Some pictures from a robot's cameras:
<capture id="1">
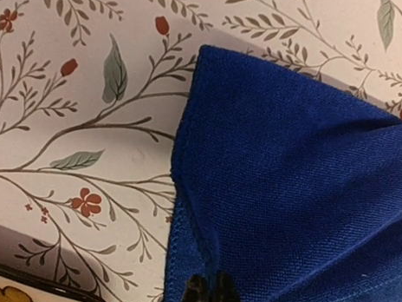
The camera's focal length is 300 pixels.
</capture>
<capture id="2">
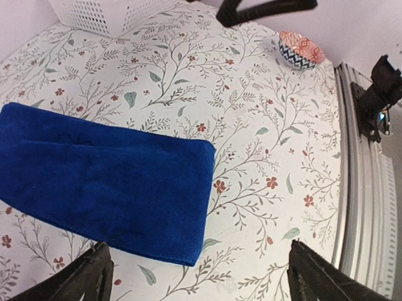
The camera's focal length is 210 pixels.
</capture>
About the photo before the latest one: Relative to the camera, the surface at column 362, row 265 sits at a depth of 156 millimeters.
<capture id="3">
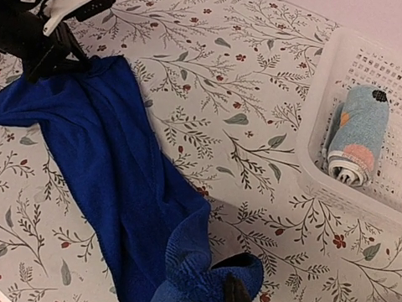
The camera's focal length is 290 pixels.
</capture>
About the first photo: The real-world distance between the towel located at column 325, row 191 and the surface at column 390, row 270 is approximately 87 millimeters.
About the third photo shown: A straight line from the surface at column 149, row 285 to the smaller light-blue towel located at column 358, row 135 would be 294 millimeters long.
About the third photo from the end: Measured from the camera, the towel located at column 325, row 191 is 145 millimeters away.
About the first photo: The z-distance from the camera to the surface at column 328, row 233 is 138 millimeters.
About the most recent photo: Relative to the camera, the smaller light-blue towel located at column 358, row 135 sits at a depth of 310 millimeters.
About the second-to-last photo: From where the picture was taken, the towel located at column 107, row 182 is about 222 millimeters away.
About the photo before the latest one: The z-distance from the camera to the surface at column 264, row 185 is 268 millimeters.
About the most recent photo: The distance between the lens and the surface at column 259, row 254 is 300 millimeters.
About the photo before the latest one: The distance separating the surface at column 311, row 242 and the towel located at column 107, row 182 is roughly 264 millimeters.
